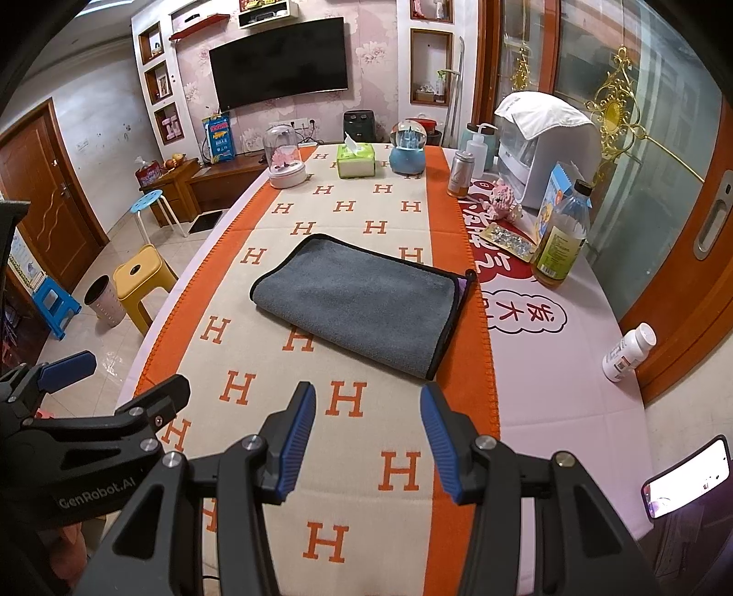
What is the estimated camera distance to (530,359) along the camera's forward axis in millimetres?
350

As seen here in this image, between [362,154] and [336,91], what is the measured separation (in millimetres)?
1616

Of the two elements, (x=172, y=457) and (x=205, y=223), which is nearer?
(x=172, y=457)

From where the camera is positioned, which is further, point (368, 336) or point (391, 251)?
point (391, 251)

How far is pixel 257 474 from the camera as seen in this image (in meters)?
0.07

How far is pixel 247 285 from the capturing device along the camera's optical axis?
45.6cm

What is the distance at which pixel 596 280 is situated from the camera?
447mm

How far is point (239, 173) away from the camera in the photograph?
1830 mm

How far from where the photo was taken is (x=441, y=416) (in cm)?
9.5

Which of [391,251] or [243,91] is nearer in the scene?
[391,251]

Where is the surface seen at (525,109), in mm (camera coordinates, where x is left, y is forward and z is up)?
(-364, 439, 476)

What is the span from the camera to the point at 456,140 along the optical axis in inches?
66.14

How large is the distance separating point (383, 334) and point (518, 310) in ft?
0.75

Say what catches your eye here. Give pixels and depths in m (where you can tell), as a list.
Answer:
- tissue box (355, 160): 0.650 m
- white appliance (540, 142): 0.444 m
- oil bottle (559, 238): 0.361 m
- white pill bottle (627, 350)
- blister pack (508, 240): 0.502 m

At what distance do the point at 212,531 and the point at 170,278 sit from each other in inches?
48.93

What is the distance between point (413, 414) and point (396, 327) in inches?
4.67

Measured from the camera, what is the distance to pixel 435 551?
0.21m

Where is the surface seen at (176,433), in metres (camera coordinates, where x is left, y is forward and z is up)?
(0.262, 0.292, -0.162)
